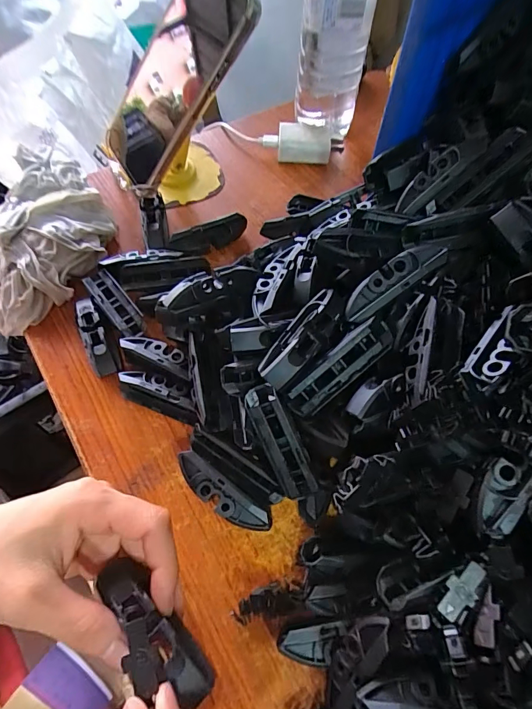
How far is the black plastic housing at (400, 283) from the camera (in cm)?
24.3
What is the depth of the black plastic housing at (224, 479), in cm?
25.9
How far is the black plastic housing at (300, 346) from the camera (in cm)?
23.4
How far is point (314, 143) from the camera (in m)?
0.409
